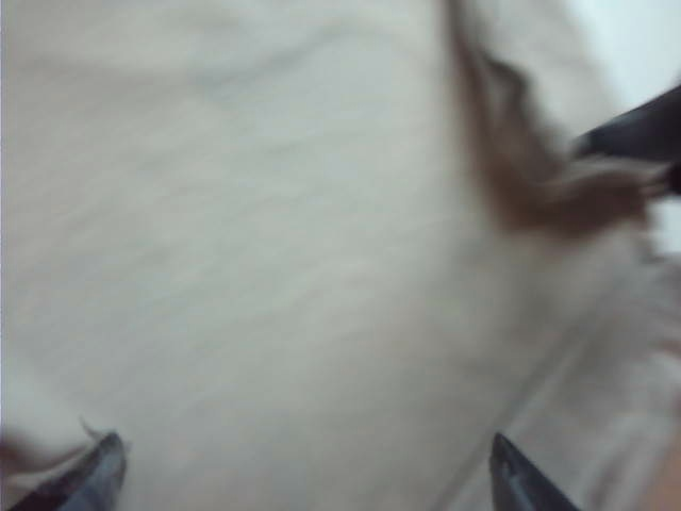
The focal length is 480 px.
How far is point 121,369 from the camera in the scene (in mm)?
155

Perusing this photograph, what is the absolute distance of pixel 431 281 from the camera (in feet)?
0.776

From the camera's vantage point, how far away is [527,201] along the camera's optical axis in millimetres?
295

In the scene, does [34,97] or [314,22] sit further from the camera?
[314,22]

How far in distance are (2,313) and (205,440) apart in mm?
73

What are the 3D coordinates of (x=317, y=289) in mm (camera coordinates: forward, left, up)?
(199, 13, -13)

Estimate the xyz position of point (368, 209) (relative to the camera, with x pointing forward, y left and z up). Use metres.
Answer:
(0.220, -0.009, 0.022)

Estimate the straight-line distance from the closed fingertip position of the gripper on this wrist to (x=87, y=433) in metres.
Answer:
0.088

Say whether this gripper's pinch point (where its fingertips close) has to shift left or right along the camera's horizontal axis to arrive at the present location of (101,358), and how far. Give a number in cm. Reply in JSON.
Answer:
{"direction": "left", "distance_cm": 6.8}

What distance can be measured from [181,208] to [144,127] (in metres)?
0.030

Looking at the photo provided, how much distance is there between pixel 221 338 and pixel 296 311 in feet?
0.103

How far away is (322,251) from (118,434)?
0.098m

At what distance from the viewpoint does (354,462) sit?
0.198 meters

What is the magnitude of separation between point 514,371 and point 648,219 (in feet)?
0.726

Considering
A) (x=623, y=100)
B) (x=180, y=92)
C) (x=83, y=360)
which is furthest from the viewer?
(x=623, y=100)

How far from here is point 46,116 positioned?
153mm

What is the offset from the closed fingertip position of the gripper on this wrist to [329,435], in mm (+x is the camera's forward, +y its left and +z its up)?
(98, -1, -33)

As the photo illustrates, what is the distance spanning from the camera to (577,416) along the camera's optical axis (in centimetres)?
29.6

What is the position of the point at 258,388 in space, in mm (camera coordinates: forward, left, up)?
(178, 34, -48)

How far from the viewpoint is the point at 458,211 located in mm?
254

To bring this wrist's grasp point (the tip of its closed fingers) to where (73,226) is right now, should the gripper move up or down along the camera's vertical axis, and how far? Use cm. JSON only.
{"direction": "up", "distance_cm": 4.8}

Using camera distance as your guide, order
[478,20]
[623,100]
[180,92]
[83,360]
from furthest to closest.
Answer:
1. [623,100]
2. [478,20]
3. [180,92]
4. [83,360]

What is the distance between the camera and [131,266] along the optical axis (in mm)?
161

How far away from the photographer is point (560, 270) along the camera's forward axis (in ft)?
1.006

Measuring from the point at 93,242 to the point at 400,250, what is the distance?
5.05 inches

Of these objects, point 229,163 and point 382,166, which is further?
point 382,166

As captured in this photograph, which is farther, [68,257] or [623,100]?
[623,100]
